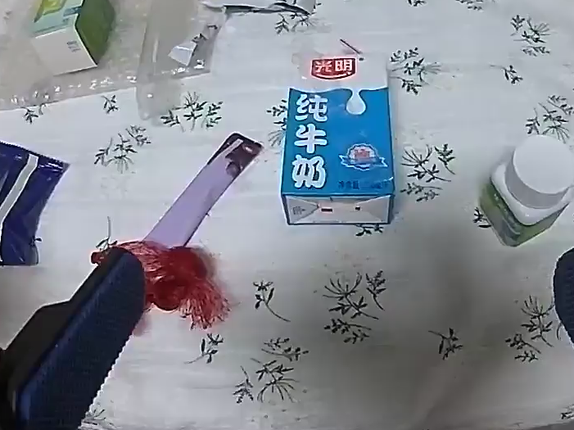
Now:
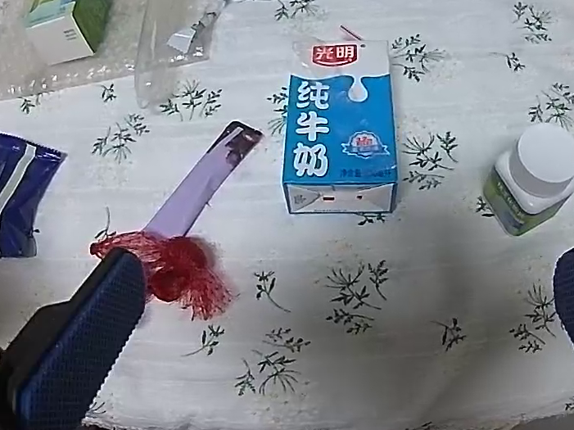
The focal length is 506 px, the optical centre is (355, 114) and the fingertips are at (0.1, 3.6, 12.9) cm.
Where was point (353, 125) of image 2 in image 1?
[352, 138]
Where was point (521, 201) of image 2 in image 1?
[517, 213]
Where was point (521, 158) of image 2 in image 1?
[516, 170]
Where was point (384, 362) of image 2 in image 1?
[381, 371]
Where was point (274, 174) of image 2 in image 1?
[273, 185]
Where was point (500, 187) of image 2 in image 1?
[496, 198]
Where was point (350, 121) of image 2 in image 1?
[348, 133]
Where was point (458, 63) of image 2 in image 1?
[456, 76]
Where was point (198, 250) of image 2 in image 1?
[198, 260]
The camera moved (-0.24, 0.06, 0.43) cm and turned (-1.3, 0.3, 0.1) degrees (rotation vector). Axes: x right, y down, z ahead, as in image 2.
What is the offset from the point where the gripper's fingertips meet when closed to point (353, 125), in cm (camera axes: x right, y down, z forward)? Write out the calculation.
Match in image 1: (352, 138)
Lens distortion: small
Corrected for the turn = (352, 138) rotated by (1.3, -0.3, -0.1) degrees = (349, 127)
Disparity in x = 349 - 353 = -4 px, too small to triangulate
Depth ≈ 29.6 cm
Right of the camera = (x - centre x) · depth / focal length = (353 - 355) · 29.6 / 506 = -0.1 cm
Down from the camera = (y - centre y) · depth / focal length = (125 - 114) · 29.6 / 506 = 0.6 cm
From the fingertips = (right, down, depth) - fingertips = (-0.1, 0.6, 29.6) - (0.1, 3.6, 12.9) = (-0.2, -3.0, 16.7) cm
If I closed now, would that point be between the fingertips? no
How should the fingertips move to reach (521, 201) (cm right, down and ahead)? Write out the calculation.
Match in image 1: (517, 213)
Lens distortion: small
Corrected for the turn = (517, 213) rotated by (1.3, -0.3, -0.1) degrees = (514, 201)
Disparity in x = 514 - 521 = -7 px, too small to triangulate
Depth ≈ 26.3 cm
Right of the camera ≈ 9.1 cm
Down from the camera ≈ 4.7 cm
From the fingertips = (right, down, depth) - fingertips = (9.1, 4.7, 26.3) - (0.1, 3.6, 12.9) = (9.0, 1.1, 13.4) cm
If I closed now, would that point be between the fingertips? no
